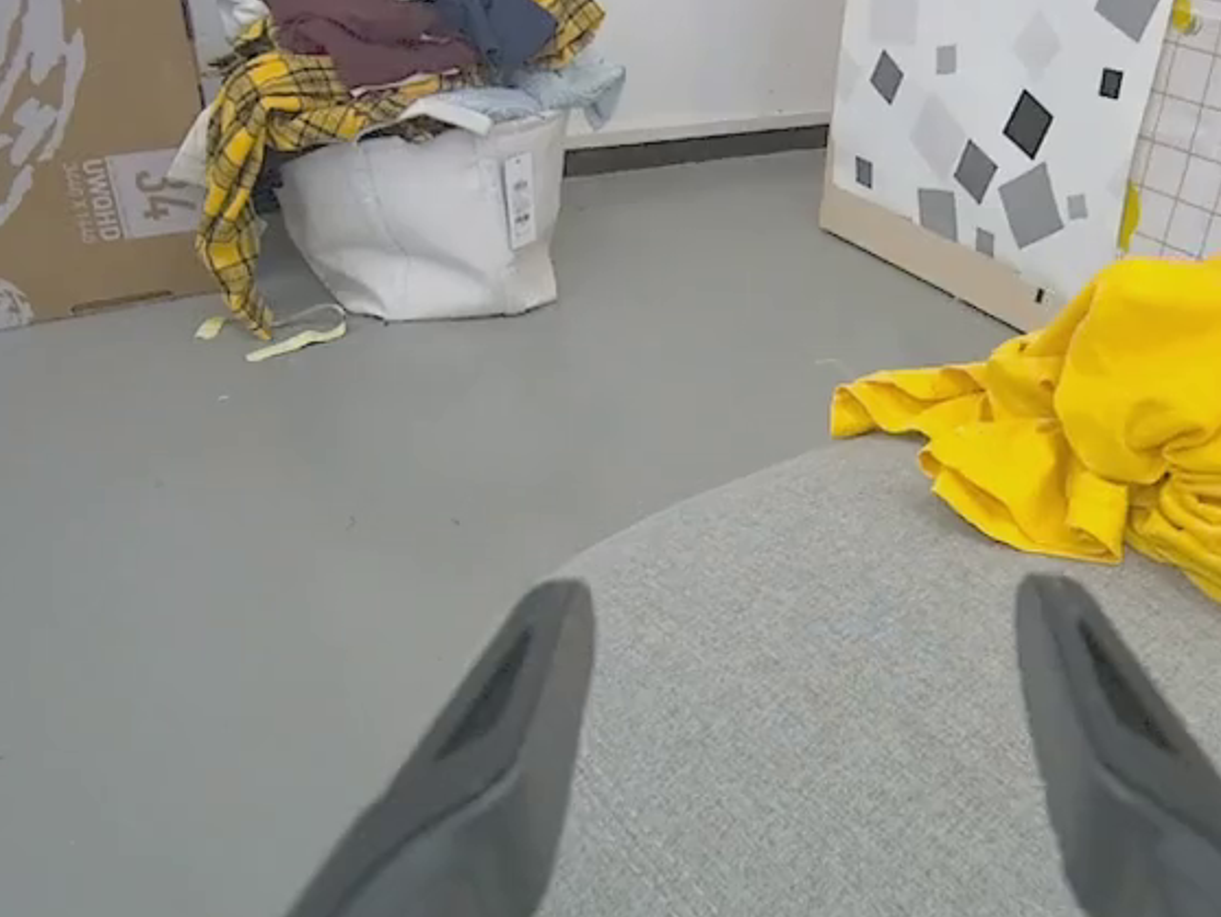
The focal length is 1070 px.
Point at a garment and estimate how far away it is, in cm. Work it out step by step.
Pixel: (373, 31)
Opposite edges: (272, 15), (468, 68)
Apparent span = √((468 − 272)² + (68 − 15)²) = 203 px
Actual span ≈ 20.8 cm
Depth = focal length × actual span ÷ apparent span = 1070 × 20.8 ÷ 203 = 109.6 cm
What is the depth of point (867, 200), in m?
1.555
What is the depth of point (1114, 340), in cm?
36.8
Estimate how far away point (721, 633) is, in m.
0.350
